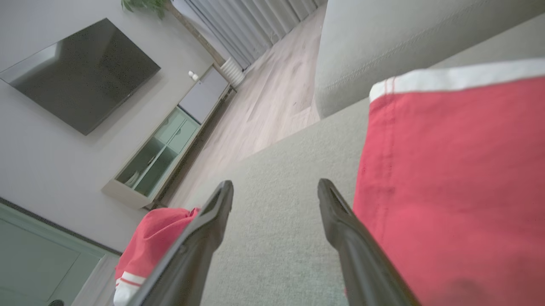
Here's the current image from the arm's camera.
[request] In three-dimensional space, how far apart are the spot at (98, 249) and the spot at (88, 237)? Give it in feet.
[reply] 0.4 ft.
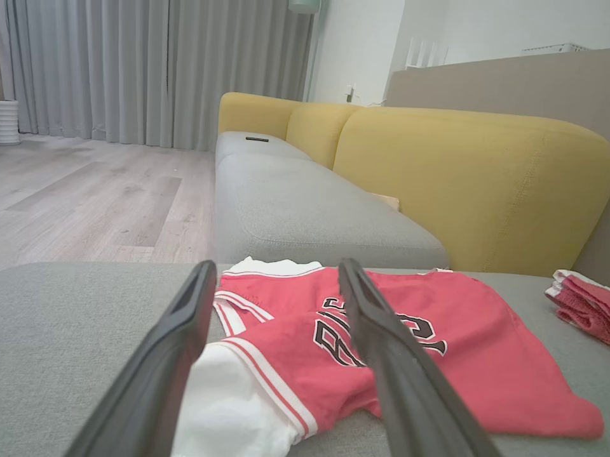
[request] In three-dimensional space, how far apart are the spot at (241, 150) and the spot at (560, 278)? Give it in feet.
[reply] 4.9 ft.
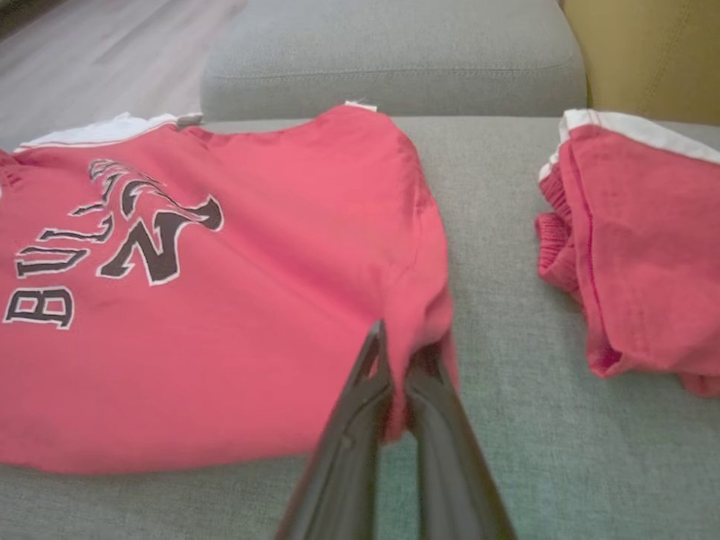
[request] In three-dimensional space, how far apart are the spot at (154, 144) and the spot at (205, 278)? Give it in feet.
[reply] 0.6 ft.
